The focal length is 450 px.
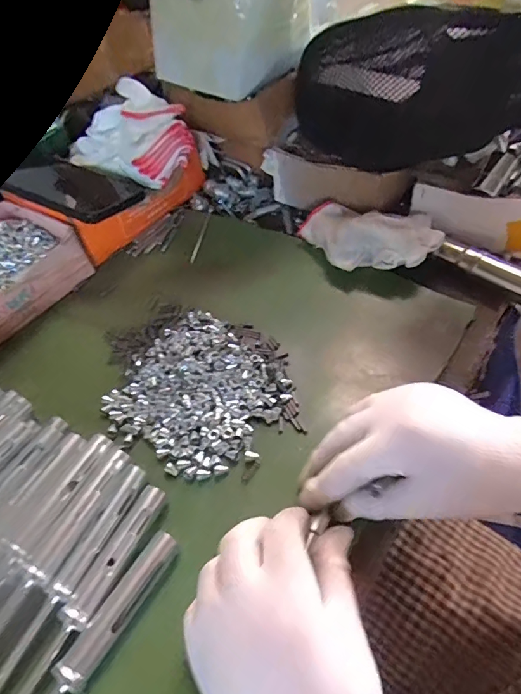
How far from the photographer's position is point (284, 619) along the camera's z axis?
0.201m

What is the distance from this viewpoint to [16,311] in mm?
414

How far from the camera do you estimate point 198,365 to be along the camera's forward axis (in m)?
0.373

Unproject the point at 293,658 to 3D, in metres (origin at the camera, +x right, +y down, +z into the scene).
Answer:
(0.014, 0.135, 0.194)

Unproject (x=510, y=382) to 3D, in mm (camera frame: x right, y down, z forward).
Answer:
(313, 44, 560)

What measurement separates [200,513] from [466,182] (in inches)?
14.59

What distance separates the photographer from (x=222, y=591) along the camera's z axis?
0.224 metres

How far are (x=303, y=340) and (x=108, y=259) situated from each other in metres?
0.236

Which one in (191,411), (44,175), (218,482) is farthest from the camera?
(44,175)

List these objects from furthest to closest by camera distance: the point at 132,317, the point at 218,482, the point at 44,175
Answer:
1. the point at 44,175
2. the point at 132,317
3. the point at 218,482

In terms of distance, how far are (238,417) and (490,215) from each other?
0.983ft

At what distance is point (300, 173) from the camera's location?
1.529 ft

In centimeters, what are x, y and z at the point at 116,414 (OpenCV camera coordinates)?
(-11.4, 5.4, 35.5)

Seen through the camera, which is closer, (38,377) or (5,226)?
(38,377)

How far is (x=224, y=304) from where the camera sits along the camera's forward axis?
0.434m

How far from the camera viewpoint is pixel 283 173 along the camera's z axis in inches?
18.89

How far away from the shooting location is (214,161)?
0.546m

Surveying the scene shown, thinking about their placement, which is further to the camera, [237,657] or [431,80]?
[431,80]

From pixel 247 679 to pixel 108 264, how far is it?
39.9 cm

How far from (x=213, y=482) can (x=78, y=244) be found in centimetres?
28.3

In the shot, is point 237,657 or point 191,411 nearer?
point 237,657

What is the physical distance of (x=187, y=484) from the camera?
0.316 metres

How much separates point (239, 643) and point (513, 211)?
40.3cm
